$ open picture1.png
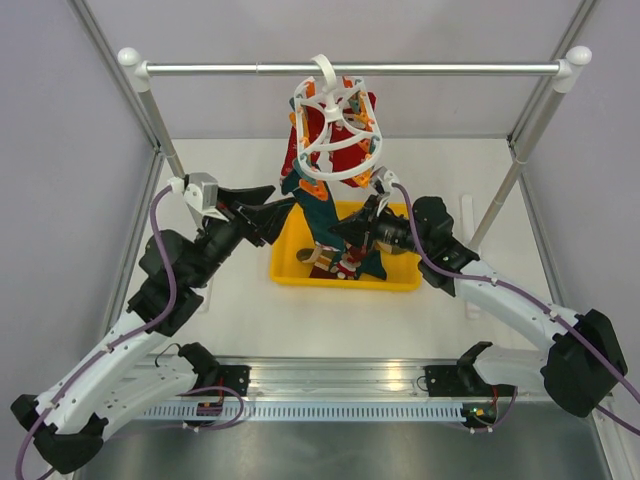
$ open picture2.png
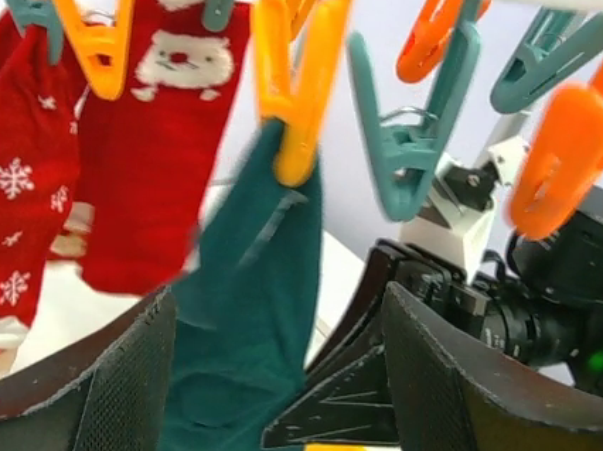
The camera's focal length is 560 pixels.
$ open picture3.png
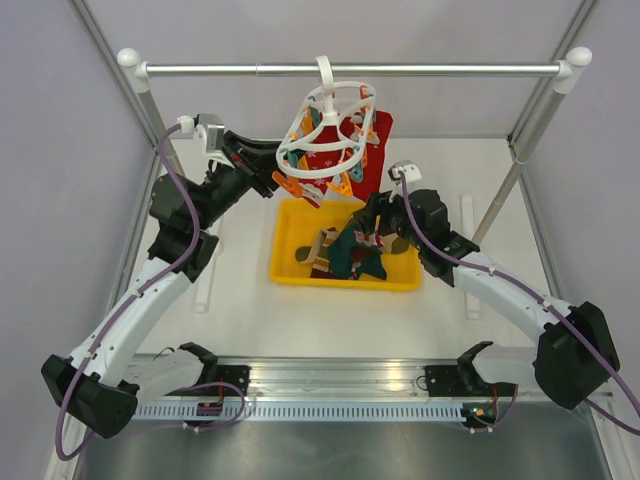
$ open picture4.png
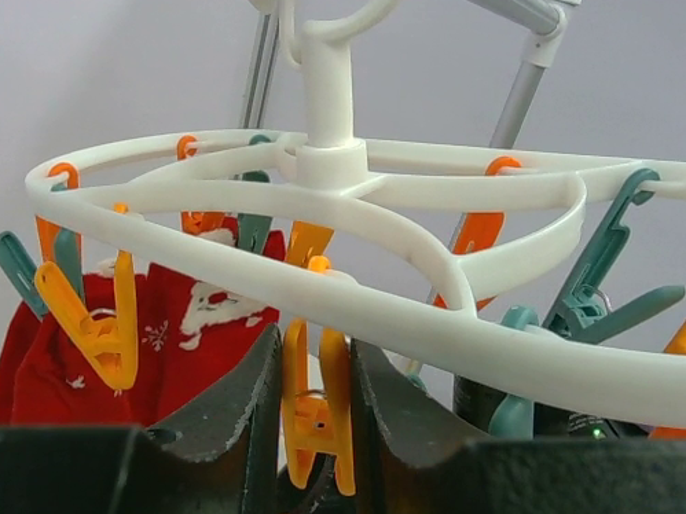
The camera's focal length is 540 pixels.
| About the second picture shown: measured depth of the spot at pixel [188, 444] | 271 mm |
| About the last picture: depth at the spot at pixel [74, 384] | 191 mm |
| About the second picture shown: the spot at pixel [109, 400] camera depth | 91 mm |
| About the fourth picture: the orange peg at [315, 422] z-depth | 141 mm |
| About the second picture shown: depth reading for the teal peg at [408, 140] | 172 mm |
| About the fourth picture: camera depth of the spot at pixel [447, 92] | 775 mm |
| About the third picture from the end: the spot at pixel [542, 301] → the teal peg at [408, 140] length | 195 mm |
